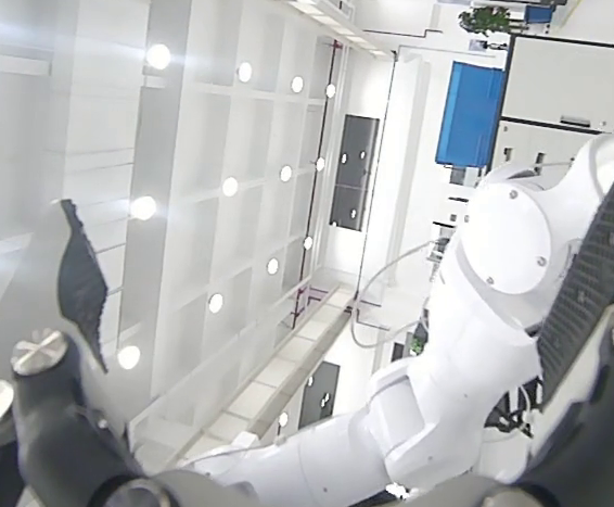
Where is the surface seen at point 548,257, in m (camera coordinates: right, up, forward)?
(0.152, -0.002, 0.326)

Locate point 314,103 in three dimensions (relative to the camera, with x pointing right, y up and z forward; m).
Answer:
(0.136, 1.872, 6.279)

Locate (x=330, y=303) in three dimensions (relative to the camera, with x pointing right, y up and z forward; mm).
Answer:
(338, -582, 6661)

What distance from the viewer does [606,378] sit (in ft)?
0.246

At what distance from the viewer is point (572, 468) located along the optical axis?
6.9cm

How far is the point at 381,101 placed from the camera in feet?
19.905

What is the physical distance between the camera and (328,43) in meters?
6.197

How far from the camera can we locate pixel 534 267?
0.336 metres

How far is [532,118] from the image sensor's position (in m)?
2.016

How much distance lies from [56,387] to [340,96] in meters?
6.508

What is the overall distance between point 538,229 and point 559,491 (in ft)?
0.940

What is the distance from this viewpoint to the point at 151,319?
15.786ft

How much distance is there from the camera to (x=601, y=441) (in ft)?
0.230

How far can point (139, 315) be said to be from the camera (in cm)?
476.2
